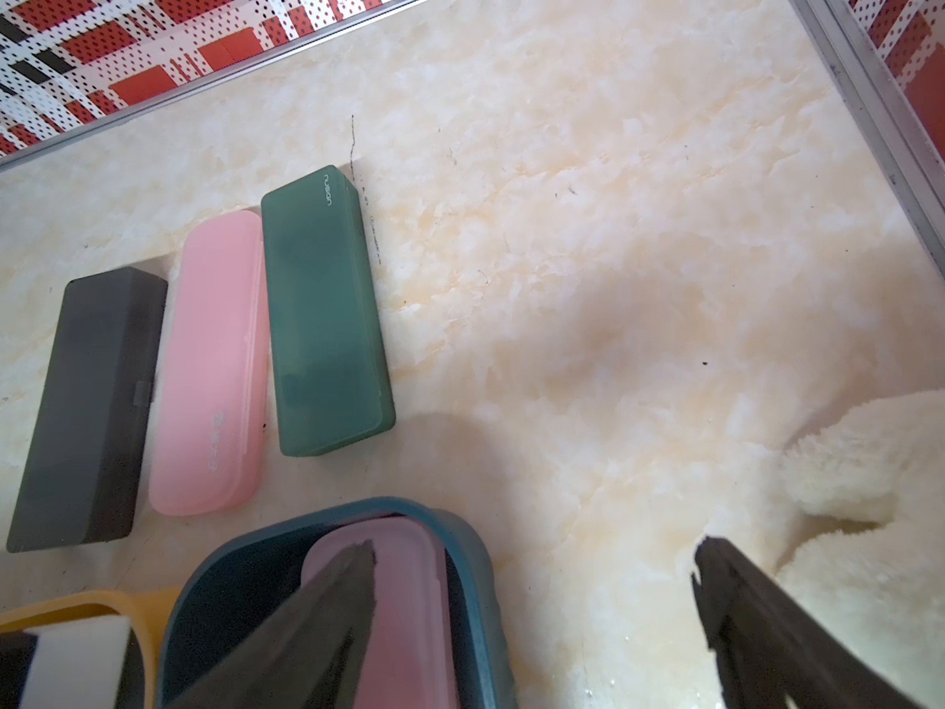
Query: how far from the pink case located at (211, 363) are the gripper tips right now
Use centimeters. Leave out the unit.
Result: 32.9
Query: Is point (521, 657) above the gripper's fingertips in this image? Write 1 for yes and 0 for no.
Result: 0
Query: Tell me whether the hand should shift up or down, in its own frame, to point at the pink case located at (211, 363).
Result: down
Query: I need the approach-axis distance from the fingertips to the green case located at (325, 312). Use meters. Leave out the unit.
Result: 0.204
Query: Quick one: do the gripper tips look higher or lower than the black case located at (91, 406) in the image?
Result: lower
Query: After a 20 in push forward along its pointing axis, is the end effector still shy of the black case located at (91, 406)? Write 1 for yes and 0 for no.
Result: 0
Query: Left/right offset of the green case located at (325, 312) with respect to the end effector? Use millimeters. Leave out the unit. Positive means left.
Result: +153
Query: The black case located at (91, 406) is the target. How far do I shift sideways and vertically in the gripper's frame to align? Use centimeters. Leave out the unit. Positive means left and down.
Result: [+34.2, +8.4]
